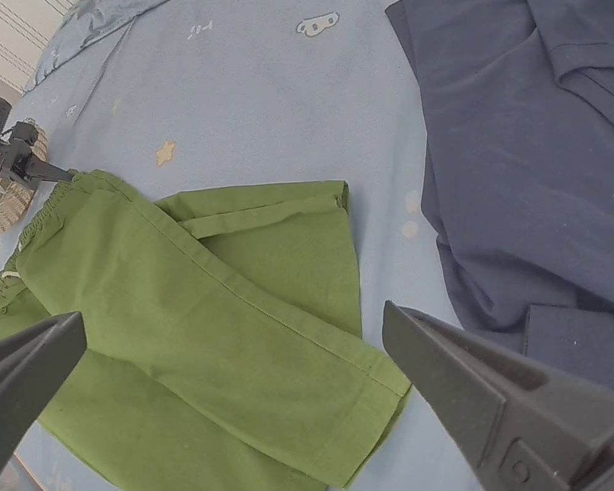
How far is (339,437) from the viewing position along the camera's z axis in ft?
0.583

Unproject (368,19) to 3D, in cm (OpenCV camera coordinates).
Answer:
(7.4, -22.2, 28.0)

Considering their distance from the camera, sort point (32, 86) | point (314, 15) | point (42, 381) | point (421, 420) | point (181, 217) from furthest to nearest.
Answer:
point (32, 86) > point (314, 15) > point (181, 217) > point (421, 420) > point (42, 381)

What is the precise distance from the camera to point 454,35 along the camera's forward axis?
0.751ft

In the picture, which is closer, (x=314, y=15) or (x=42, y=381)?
(x=42, y=381)

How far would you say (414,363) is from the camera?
3.57 inches

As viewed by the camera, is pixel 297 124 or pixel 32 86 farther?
pixel 32 86

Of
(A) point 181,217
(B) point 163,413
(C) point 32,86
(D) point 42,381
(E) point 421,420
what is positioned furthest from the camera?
(C) point 32,86

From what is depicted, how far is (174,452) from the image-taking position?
209 mm

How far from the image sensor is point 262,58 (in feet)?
1.075

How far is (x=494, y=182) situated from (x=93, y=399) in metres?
0.344

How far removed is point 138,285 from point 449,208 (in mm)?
234

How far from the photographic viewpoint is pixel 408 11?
0.256m

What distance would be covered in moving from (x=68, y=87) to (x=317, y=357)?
2.919ft

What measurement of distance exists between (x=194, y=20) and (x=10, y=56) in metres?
2.032

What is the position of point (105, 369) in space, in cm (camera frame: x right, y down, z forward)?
(-17.3, 12.3, 25.7)

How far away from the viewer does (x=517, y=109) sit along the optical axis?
19.6cm

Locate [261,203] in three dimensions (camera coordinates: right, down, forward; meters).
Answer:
(-0.035, -0.032, 0.250)

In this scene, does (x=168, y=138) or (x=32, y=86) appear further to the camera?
(x=32, y=86)

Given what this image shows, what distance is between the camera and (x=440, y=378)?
3.12 inches

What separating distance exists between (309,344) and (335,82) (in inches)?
8.74

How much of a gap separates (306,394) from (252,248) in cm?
10.9

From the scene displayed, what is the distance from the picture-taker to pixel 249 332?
22.2cm
